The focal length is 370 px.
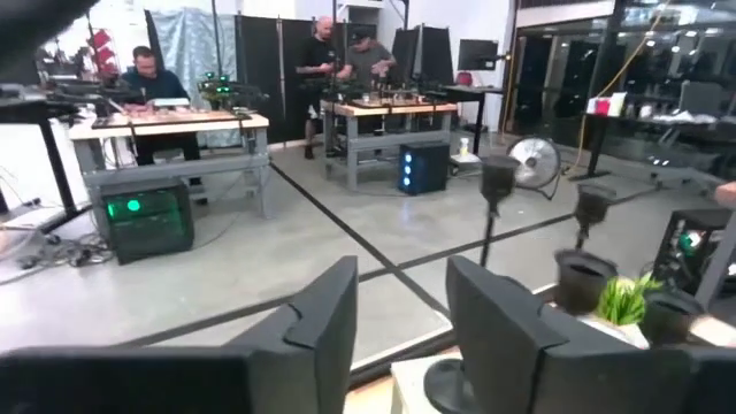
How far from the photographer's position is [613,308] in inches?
22.12

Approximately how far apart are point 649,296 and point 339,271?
24.62 inches

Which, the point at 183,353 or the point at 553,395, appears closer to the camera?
the point at 183,353

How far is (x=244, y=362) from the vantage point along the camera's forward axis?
0.035 metres

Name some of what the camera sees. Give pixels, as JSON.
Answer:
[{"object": "holders", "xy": [495, 183]}]

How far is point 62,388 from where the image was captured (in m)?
0.036

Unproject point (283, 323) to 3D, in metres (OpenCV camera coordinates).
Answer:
(-0.016, 0.020, 0.066)

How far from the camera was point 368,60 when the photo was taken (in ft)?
9.756

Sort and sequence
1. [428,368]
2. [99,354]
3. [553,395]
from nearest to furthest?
[99,354], [553,395], [428,368]

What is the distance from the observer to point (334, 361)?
0.071 m

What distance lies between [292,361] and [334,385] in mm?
29

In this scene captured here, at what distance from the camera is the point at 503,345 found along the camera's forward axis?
0.234 ft

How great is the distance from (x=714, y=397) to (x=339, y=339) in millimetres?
57

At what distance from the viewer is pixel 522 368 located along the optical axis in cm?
6.4

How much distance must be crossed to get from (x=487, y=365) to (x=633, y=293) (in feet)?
1.994

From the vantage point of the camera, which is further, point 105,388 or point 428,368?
point 428,368

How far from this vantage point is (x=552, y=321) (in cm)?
6.7

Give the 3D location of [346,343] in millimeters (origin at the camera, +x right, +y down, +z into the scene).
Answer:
(-5, 29, 83)
